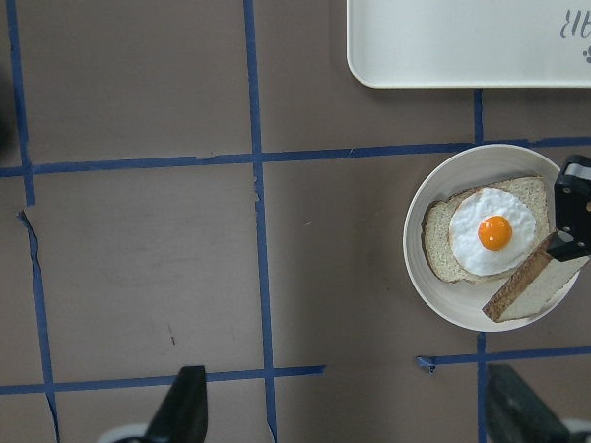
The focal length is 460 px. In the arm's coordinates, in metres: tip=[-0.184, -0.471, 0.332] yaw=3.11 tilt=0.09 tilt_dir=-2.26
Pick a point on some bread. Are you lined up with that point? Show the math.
Bread: pixel (523, 297)
Where the gripper would land: (303, 252)
Offset right in the picture ≈ 0.197 m
Offset up in the picture ≈ -0.034 m
Picture right, in the arm's axes = (cos(yaw), sin(yaw)) = (cos(3.11), sin(3.11)) = (-1.000, 0.032)
Picture up, in the arm's axes = (-sin(yaw), cos(yaw)) = (-0.032, -1.000)
Move = offset right · picture right + offset up · picture up = 0.197 · (-1.000, 0.032) + (-0.034) · (-0.032, -1.000) = (-0.196, 0.040) m
Goal = tip + move = (-0.184, -0.471) + (-0.196, 0.040) = (-0.380, -0.431) m
Distance to move = √((-0.196)² + 0.040²) = 0.200 m
Lined up (within 0.02 m)? 0.200 ≥ 0.02, so no
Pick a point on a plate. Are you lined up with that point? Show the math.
Plate: pixel (492, 162)
Where the gripper would land: (303, 252)
Offset right in the picture ≈ 0.203 m
Offset up in the picture ≈ 0.093 m
Picture right, in the arm's axes = (cos(yaw), sin(yaw)) = (cos(3.11), sin(3.11)) = (-1.000, 0.032)
Picture up, in the arm's axes = (-sin(yaw), cos(yaw)) = (-0.032, -1.000)
Move = offset right · picture right + offset up · picture up = 0.203 · (-1.000, 0.032) + 0.093 · (-0.032, -1.000) = (-0.206, -0.087) m
Goal = tip + move = (-0.184, -0.471) + (-0.206, -0.087) = (-0.390, -0.558) m
Distance to move = √((-0.206)² + (-0.087)²) = 0.224 m
Lined up (within 0.02 m)? 0.224 ≥ 0.02, so no
